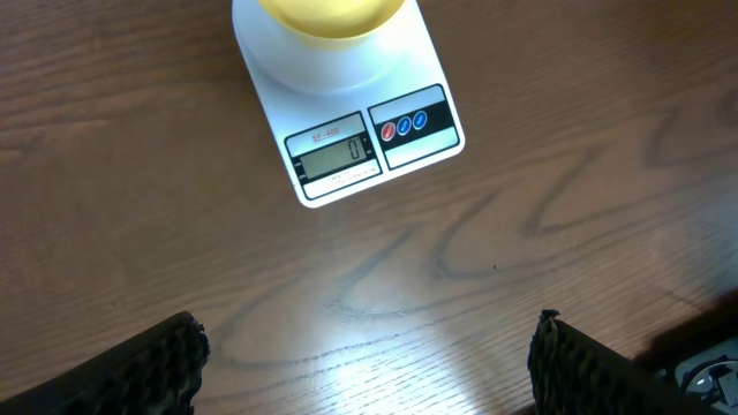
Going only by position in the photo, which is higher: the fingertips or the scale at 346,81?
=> the scale at 346,81
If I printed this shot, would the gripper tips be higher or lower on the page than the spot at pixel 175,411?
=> higher
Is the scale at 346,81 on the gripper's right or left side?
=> left
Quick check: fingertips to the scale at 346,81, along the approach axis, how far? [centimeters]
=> approximately 24 cm
